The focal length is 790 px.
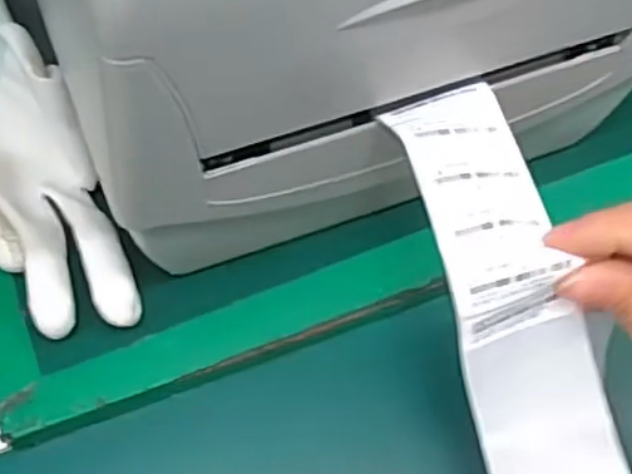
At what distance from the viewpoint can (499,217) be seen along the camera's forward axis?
247mm

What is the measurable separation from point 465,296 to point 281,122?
8.0 centimetres

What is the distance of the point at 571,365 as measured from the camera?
26.5 cm

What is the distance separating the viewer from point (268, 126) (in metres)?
0.253

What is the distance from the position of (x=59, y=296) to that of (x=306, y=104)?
4.78 inches

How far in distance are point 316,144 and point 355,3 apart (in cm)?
5.9

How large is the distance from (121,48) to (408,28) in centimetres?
9.1

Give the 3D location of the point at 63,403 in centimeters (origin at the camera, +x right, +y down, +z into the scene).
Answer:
(-9.7, 6.4, 29.5)

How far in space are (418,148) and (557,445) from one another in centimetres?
10.9

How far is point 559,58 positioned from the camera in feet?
0.969

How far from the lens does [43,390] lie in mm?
298

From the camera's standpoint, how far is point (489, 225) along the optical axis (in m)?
0.244

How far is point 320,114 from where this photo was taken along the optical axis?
0.261 m

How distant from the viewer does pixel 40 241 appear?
0.976ft

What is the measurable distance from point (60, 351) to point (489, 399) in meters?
0.162

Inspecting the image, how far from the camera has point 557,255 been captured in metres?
0.245

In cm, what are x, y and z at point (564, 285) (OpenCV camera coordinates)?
(7.6, 1.6, 24.9)

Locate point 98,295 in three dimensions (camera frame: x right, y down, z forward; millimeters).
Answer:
(-85, 23, 303)
